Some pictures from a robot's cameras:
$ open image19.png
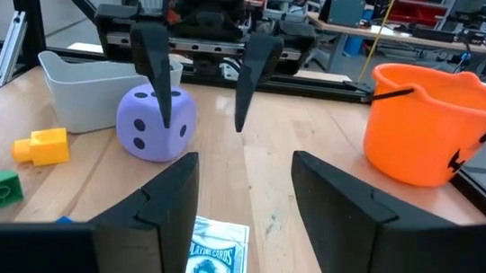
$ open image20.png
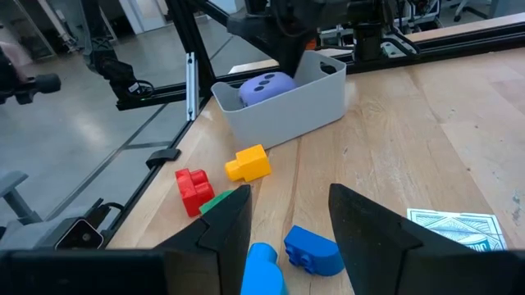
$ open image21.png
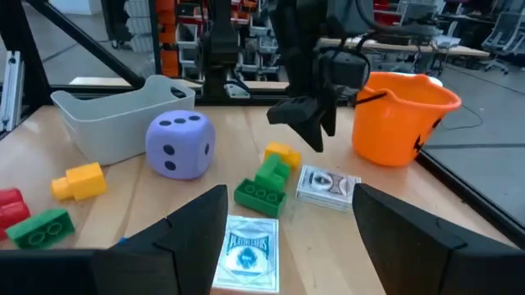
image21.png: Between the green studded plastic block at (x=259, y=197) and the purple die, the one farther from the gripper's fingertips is the purple die.
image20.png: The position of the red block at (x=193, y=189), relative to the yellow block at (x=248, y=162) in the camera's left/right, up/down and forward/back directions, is 0.068 m to the left, 0.031 m down and 0.019 m back.
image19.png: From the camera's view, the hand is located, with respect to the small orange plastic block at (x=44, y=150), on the right.
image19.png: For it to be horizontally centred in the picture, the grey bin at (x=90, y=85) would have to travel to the right.
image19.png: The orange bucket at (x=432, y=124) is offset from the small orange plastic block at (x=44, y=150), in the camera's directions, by 0.452 m to the right, 0.030 m up and 0.001 m back.
